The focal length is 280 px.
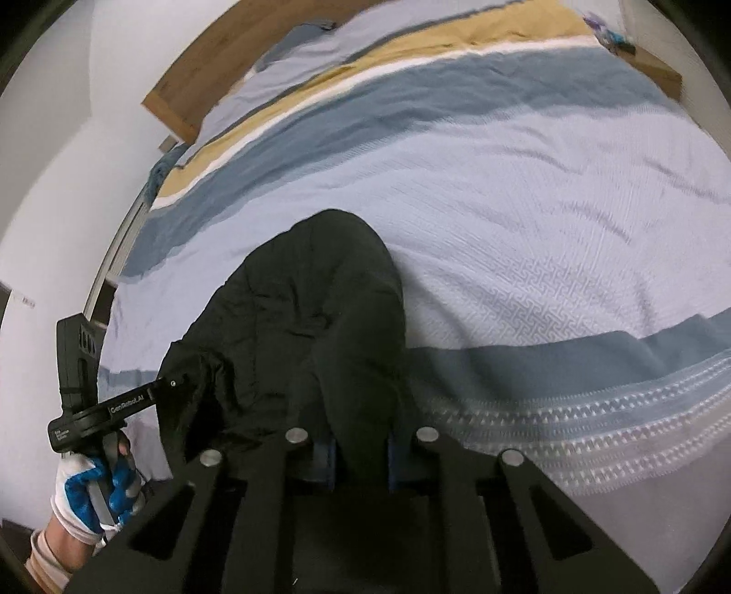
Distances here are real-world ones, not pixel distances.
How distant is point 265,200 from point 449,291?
0.348 metres

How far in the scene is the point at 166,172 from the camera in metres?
1.036

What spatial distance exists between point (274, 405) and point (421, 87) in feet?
1.699

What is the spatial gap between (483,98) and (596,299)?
0.330m

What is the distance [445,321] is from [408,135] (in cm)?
26.9

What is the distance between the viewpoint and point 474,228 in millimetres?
227

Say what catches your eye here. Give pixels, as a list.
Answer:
- wooden headboard (219,60)

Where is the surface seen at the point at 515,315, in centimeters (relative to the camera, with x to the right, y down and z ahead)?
(11.1, 0.6, 18.2)

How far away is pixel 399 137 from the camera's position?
334mm

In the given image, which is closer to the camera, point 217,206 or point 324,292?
point 324,292

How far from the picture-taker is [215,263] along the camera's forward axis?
414 millimetres

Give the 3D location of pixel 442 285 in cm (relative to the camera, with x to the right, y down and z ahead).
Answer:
(6.5, -1.8, 22.2)

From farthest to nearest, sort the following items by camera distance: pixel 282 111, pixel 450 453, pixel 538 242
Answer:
pixel 282 111 → pixel 538 242 → pixel 450 453

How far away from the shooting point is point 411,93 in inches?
14.72

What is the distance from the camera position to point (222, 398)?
0.732 feet

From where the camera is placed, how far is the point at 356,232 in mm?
211

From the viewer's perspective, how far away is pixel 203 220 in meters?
0.531

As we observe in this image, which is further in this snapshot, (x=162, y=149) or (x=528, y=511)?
(x=162, y=149)
